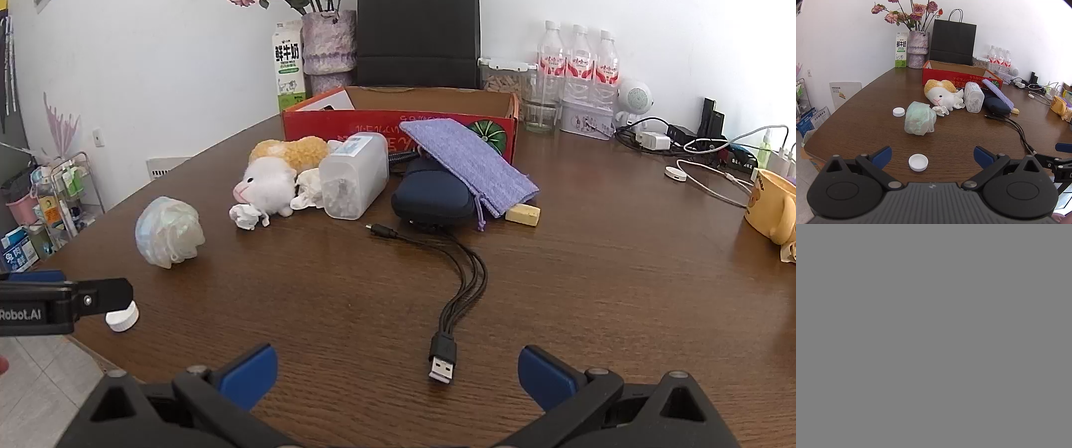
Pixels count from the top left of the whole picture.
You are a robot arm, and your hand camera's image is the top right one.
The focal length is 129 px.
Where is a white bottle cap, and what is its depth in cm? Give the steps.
Position in the image: (918, 162)
Opposite edges: (908, 162), (928, 162)
Size in the image = 928 - 908 = 20 px
Real size: about 3.0 cm
Distance from the camera = focal length * real size / size in the image = 129 * 3.0 / 20 = 19.4 cm
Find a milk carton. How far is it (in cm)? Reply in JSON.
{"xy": [900, 50], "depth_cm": 71.2}
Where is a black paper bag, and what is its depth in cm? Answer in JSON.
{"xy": [952, 43], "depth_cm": 66.2}
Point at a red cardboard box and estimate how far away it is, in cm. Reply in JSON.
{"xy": [942, 75], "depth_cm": 46.6}
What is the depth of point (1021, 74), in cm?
80.1
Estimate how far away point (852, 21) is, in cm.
66.3
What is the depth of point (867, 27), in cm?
69.9
